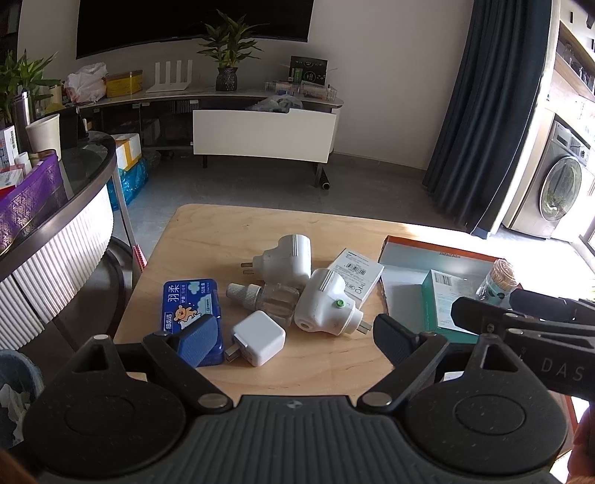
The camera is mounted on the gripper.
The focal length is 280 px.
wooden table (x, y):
(223,231)
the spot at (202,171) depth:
1351 mm
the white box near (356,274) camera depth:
323 mm
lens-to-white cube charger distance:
240 mm
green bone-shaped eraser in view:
no
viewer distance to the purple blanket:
not in the image
